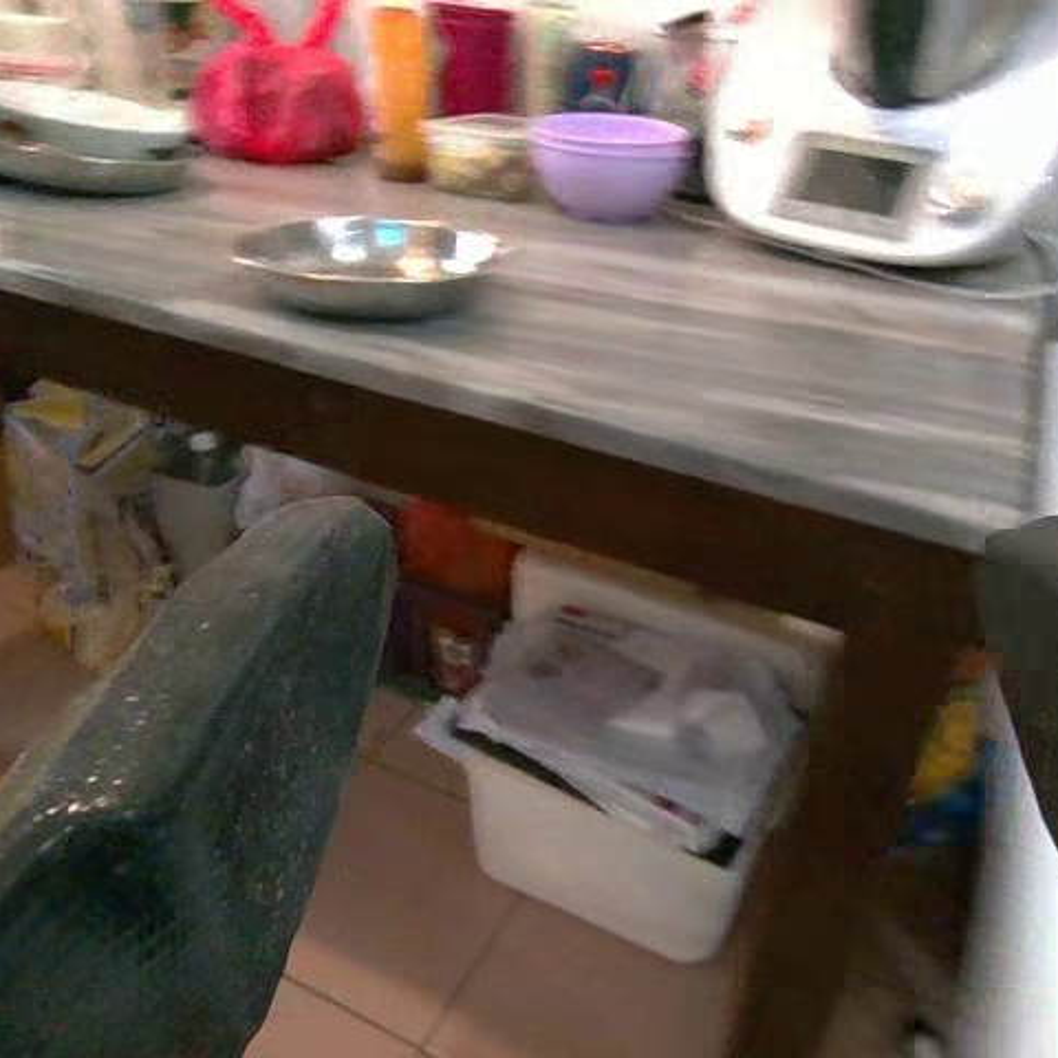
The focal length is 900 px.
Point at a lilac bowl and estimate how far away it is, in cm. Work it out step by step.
Position in the image: (611, 166)
Edges: (534, 167), (686, 167)
Apparent size = 686 − 534 = 152 px
Physical size ≈ 13.8 cm
Depth = focal length × physical size ÷ apparent size = 900 × 13.8 ÷ 152 = 81.7 cm
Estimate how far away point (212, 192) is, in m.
0.779
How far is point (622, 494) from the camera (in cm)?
44.0
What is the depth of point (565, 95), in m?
1.026
